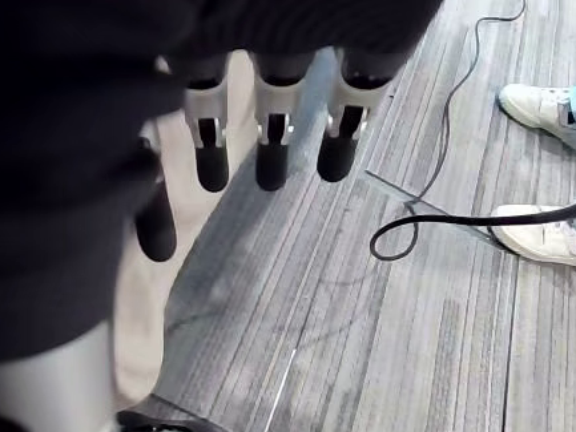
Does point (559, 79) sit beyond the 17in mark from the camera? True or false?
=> true
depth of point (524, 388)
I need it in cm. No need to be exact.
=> 60cm
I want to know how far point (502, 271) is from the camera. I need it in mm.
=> 708mm
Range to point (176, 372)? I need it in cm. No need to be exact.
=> 47cm
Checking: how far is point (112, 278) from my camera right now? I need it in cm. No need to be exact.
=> 7cm
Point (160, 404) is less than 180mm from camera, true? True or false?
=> false
